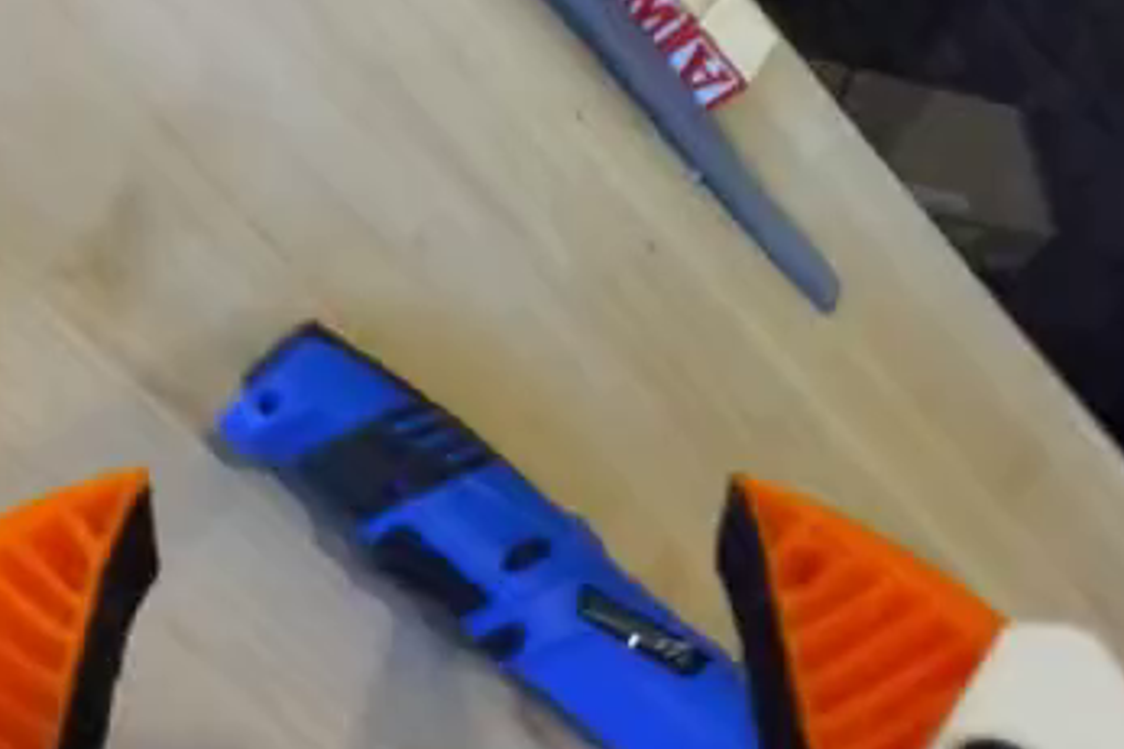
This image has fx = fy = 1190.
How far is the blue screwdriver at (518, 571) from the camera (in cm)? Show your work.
True size ≈ 4.5 cm
Edge pixels: (467, 636), (566, 512)
Apparent size = √((566 − 467)² + (636 − 512)²) = 159 px
Distance = focal length × true size / apparent size = 1190 × 4.5 / 159 = 33.7 cm
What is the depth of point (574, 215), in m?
0.418
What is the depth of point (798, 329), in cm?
46.6
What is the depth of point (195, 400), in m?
0.332
